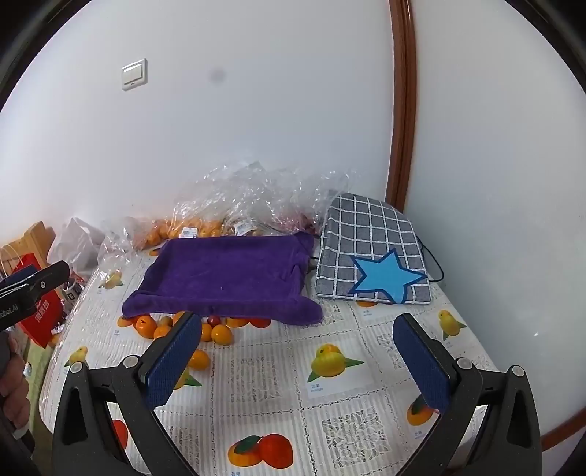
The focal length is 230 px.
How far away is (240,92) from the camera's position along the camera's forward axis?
494 mm

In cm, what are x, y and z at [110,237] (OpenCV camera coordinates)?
(-52.2, -3.4, 46.8)

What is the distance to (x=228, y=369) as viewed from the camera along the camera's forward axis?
0.977ft

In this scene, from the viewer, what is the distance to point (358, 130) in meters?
0.604

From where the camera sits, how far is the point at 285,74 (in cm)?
48.4

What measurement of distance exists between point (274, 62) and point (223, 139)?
0.268m

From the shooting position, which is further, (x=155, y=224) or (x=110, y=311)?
(x=155, y=224)

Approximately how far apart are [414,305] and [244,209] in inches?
18.66

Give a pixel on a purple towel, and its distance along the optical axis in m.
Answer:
(227, 273), 0.472 m

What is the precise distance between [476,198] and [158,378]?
23.13 inches

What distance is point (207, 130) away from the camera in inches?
21.09

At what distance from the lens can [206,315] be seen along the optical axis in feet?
1.229

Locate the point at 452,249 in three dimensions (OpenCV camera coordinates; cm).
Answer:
(40.7, 0.2, 48.9)

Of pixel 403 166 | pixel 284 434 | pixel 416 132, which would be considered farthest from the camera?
pixel 403 166

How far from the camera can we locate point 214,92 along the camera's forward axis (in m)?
0.477

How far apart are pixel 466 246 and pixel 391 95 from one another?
0.504 meters

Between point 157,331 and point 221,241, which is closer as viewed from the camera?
point 157,331

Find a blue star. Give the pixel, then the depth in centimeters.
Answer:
(387, 278), 42.8 centimeters

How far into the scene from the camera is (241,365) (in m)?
0.304
